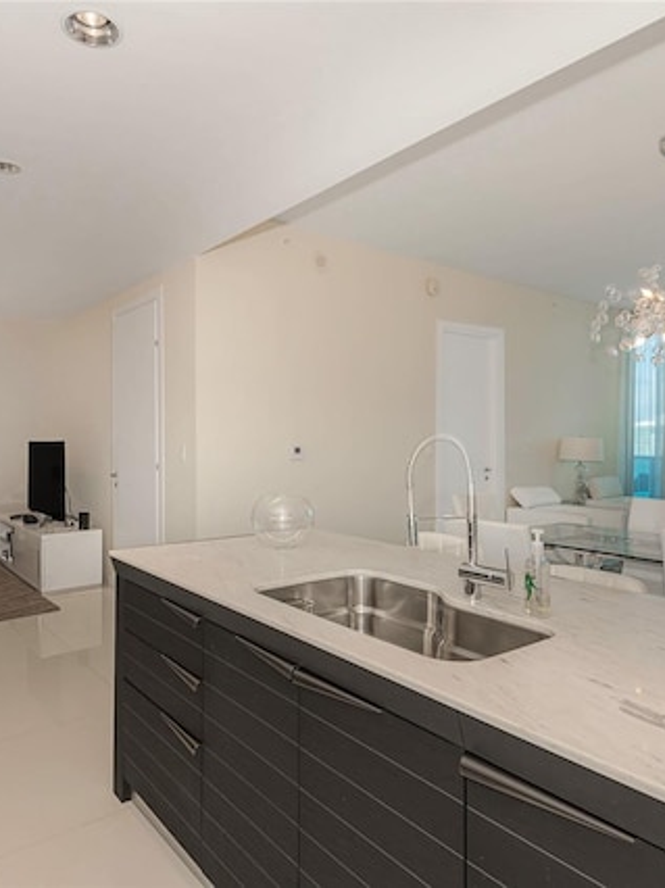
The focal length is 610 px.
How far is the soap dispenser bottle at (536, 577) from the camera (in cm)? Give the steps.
Endpoints: (536, 528), (536, 614)
Physical size ≈ 22.1 cm
Size in pixels = 614 - 528 = 86 px
Distance = focal length * physical size / size in pixels = 610 * 22.1 / 86 = 156.8 cm
